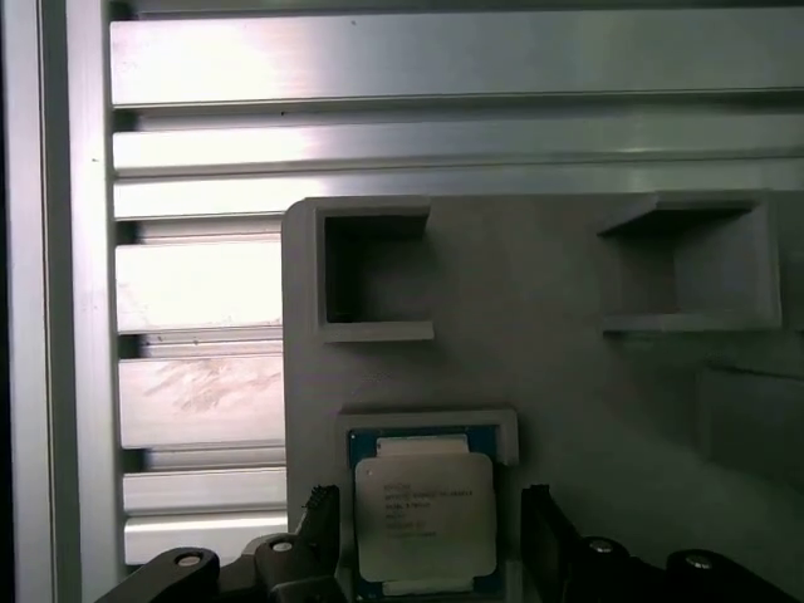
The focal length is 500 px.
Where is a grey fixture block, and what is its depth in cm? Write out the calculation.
Pixel: (694, 260)
Opposite edges: (608, 264), (777, 258)
Span in the image = sqrt((777 - 608)^2 + (264 - 258)^2) = 169 px
True span: about 4.9 cm
Distance from the camera = focal length * true span / span in the image = 500 * 4.9 / 169 = 14.5 cm
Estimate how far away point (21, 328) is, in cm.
17.1
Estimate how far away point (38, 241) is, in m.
0.171
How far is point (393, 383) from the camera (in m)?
0.169
